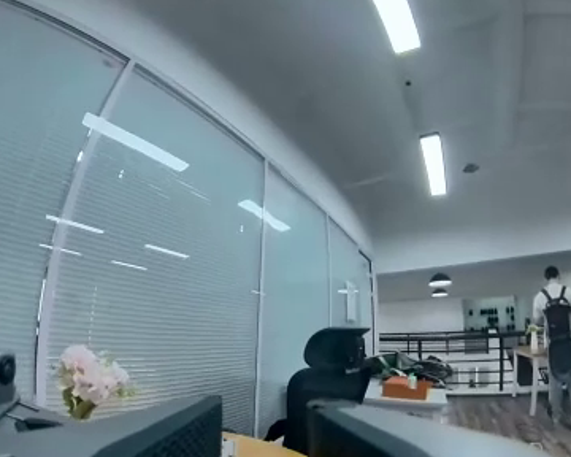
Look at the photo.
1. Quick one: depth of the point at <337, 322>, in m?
2.39m
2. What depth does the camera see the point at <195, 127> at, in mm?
1354mm
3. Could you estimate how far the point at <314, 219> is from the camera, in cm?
241cm
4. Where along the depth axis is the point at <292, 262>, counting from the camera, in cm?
188cm
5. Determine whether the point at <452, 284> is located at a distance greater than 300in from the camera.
no
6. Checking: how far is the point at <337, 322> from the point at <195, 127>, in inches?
86in
